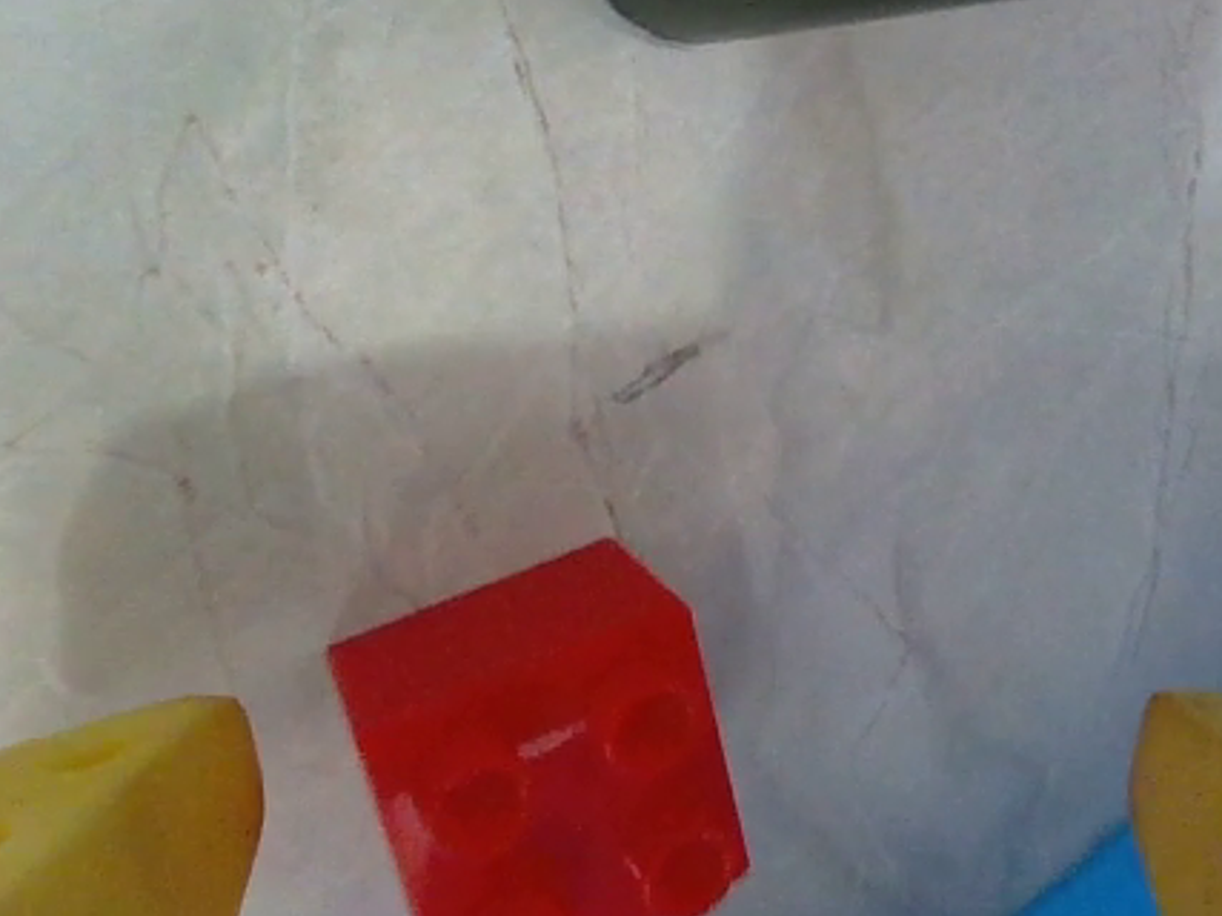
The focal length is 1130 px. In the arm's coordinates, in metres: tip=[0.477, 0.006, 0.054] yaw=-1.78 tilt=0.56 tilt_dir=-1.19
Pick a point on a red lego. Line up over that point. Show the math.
Red lego: pixel (530, 714)
Going straight down, the gripper lands at: (641, 706)
Gap right in the picture ≈ -0.010 m
Gap up in the picture ≈ 0.001 m
Picture right, in the arm's axes = (cos(yaw), sin(yaw)) = (cos(-1.78), sin(-1.78)) = (-0.208, -0.978)
Picture up, in the arm's axes = (-sin(yaw), cos(yaw)) = (0.978, -0.208)
Move = gap right · picture right + gap up · picture up = -0.010 · (-0.208, -0.978) + 0.001 · (0.978, -0.208) = (0.003, 0.010) m
New position = tip + move = (0.477, 0.006) + (0.003, 0.010) = (0.480, 0.016) m
Length of the move = √(0.003² + 0.010²) = 0.010 m
Lined up already (within 0.02 m)? 0.010 < 0.02, so yes
